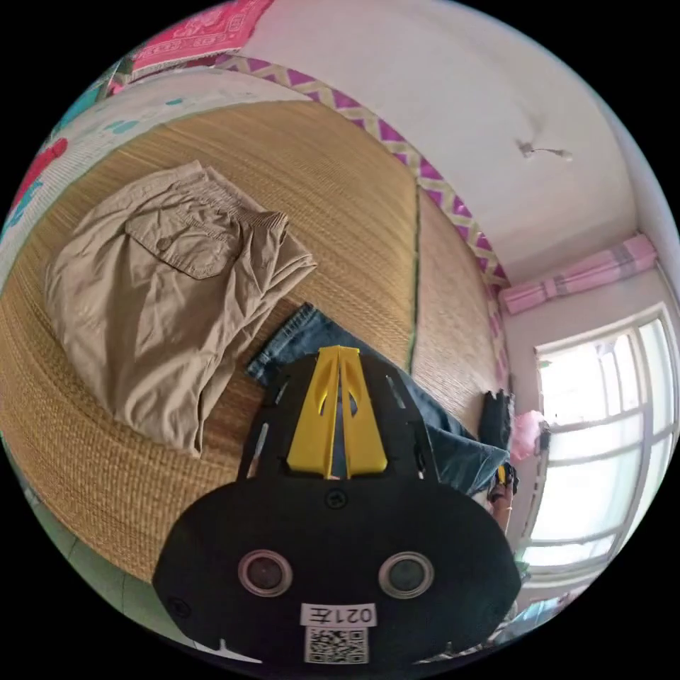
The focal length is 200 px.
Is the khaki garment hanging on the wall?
No, it isn't.

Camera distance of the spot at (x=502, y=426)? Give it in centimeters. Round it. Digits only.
106

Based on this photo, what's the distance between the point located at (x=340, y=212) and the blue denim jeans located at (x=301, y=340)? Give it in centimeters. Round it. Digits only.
60

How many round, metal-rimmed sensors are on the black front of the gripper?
There are two round sensors.

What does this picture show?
A fisheye view from a gripper shows khaki and blue denim clothing lying on a woven straw mat in a room with a bright window.

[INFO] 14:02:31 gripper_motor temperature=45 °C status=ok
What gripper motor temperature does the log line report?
The log line reports a gripper motor temperature of 45 °C.

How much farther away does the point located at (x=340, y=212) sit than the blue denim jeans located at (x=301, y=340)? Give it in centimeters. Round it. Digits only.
24

